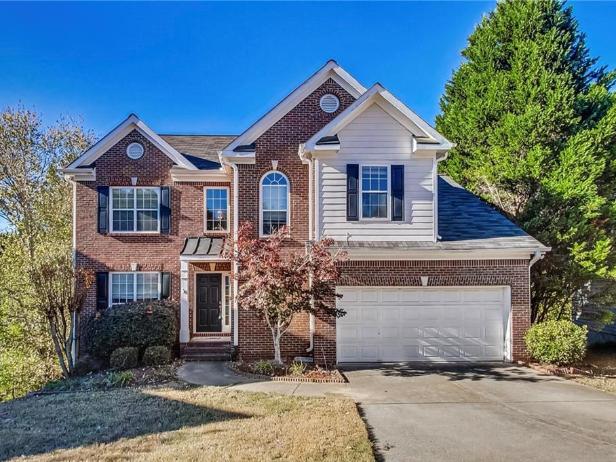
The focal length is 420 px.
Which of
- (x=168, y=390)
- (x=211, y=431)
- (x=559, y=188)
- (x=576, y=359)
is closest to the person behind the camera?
(x=211, y=431)

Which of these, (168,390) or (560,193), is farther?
(560,193)

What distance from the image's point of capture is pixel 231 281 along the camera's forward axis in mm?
13416

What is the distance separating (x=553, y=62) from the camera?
44.5ft

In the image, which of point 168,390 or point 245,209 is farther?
point 245,209

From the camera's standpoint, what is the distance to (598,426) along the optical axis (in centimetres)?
702

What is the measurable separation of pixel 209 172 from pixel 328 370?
24.1 feet

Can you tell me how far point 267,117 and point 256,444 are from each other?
895 centimetres

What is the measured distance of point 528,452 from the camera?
591cm

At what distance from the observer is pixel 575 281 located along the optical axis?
522 inches

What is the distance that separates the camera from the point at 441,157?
12382mm

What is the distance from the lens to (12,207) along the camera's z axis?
18575mm

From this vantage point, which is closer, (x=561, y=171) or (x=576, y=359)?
(x=576, y=359)

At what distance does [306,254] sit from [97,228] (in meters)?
7.39

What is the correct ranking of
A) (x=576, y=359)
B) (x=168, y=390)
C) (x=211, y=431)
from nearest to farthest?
(x=211, y=431) → (x=168, y=390) → (x=576, y=359)

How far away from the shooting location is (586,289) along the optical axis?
13717 millimetres

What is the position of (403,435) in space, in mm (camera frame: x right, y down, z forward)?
(1445, 3094, 6410)

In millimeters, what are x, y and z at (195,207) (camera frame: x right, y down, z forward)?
(-3759, -771, 14026)

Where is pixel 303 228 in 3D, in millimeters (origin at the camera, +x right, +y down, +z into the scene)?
(-135, -59, 12281)

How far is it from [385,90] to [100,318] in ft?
34.3

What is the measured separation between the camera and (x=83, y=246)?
13554 millimetres

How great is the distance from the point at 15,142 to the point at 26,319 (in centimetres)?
905

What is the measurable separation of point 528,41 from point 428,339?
995cm
